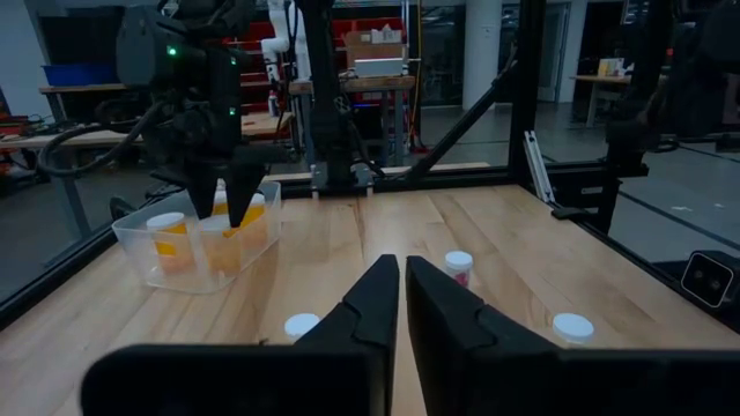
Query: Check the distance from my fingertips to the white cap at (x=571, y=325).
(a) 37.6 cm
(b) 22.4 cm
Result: (b)
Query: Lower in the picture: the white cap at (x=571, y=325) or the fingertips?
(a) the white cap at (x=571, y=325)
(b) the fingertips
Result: (a)
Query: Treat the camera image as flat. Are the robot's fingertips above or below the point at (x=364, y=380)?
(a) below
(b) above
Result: (b)
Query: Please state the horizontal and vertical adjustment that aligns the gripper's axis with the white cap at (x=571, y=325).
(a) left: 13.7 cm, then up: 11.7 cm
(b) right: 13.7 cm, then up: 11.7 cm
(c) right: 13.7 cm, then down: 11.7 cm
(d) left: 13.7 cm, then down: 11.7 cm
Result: (c)
